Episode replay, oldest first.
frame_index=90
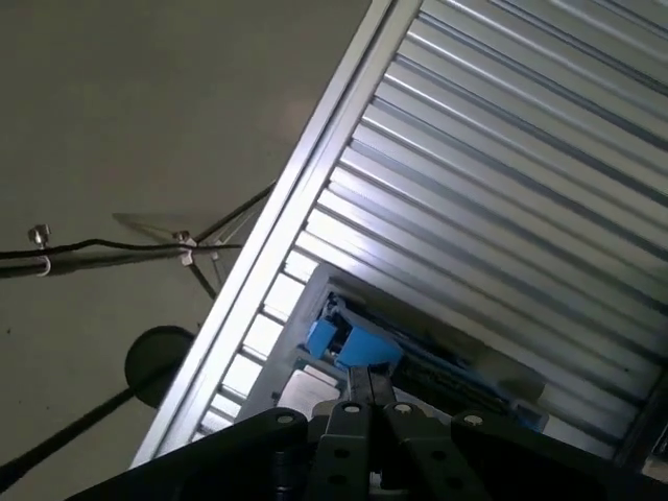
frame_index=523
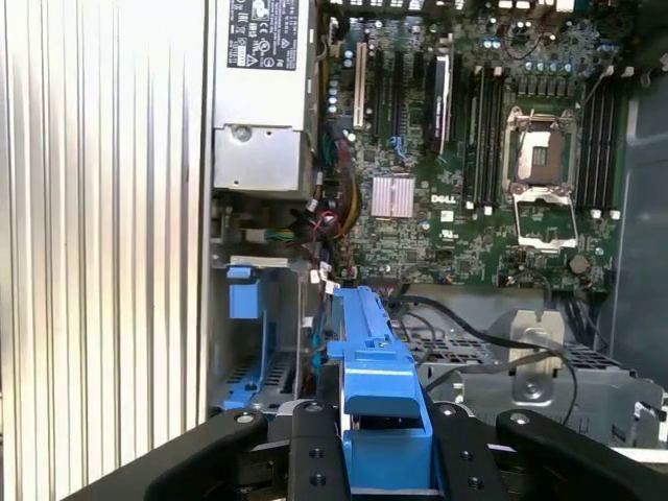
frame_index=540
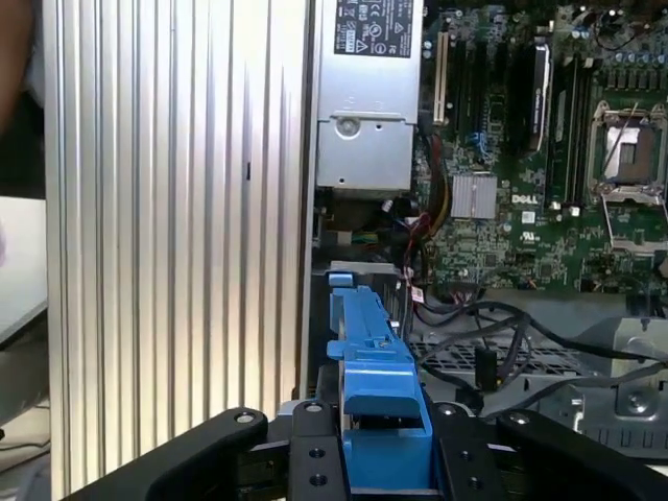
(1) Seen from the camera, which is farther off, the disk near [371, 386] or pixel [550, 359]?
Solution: Pixel [550, 359].
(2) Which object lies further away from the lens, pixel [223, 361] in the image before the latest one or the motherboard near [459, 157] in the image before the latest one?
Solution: The motherboard near [459, 157] in the image before the latest one.
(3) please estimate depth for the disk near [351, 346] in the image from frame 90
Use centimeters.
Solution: 18.8 centimeters.
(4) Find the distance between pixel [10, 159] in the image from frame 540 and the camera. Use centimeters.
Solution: 55.8 centimeters.
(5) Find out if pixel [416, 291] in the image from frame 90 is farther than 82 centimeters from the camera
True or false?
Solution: False.
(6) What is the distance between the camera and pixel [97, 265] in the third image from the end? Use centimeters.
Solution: 52.1 centimeters.
